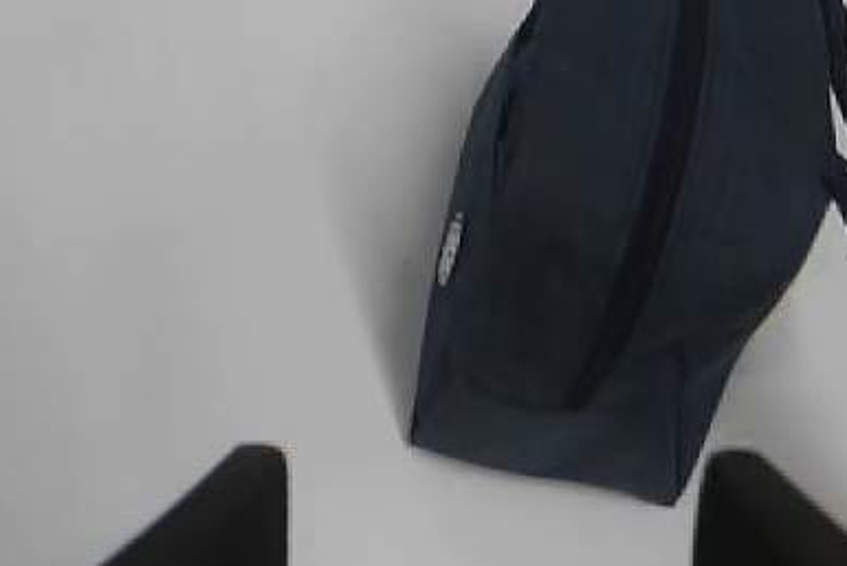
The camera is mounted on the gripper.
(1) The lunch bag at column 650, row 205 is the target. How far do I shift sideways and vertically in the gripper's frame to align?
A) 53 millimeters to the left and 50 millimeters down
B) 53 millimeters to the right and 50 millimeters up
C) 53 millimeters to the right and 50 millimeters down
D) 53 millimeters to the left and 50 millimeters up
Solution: C)
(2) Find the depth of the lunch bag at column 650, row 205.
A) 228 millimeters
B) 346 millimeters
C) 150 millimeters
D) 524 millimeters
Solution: B)
